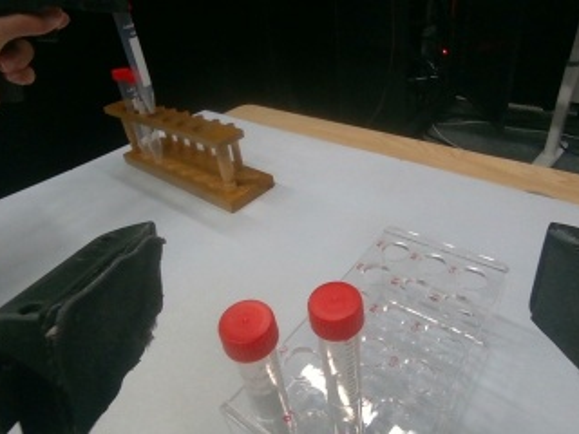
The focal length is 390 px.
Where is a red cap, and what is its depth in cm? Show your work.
Location: (335, 311)
Endpoints: (335, 283), (335, 340)
Size in the image = 340 − 283 = 57 px
Actual size ≈ 2.2 cm
Depth = focal length × actual size / size in the image = 390 × 2.2 / 57 = 15.1 cm
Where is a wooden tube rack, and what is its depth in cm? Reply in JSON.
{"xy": [199, 165], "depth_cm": 50.6}
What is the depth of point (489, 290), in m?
0.21
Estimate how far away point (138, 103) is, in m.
0.49
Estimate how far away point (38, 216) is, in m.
0.47
